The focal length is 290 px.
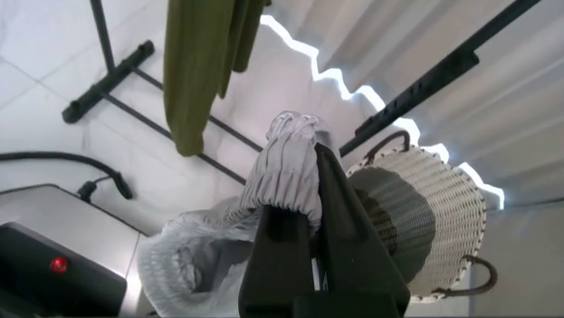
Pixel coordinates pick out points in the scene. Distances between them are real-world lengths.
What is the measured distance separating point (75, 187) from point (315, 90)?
966 mm

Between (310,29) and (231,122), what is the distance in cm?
57.2

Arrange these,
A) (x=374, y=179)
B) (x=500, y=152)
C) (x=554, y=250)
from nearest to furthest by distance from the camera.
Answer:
(x=374, y=179) → (x=554, y=250) → (x=500, y=152)

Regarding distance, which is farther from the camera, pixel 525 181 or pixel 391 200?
pixel 525 181

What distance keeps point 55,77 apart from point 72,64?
0.069 metres

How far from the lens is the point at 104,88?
933mm

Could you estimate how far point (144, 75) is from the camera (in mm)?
1028

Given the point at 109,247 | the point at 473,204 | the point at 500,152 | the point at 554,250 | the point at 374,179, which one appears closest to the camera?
the point at 109,247

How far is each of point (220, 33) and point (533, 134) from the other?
1.295 meters

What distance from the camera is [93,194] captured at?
831mm

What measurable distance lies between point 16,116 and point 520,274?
5.880ft

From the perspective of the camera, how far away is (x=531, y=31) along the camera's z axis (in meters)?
0.918

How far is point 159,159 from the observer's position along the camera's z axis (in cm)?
93.9

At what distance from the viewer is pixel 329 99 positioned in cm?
132.0

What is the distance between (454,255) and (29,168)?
1148 millimetres

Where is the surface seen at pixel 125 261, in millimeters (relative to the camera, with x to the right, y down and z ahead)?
(-318, 207, 587)

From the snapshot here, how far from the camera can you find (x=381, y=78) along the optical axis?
4.289 ft

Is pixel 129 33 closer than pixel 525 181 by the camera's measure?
Yes

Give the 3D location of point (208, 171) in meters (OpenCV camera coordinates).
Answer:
(-0.247, 0.042, 0.985)

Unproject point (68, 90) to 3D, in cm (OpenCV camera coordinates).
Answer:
(-67.8, -21.8, 91.2)

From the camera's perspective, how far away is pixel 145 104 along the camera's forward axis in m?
0.990

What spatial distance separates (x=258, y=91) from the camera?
119.1 cm
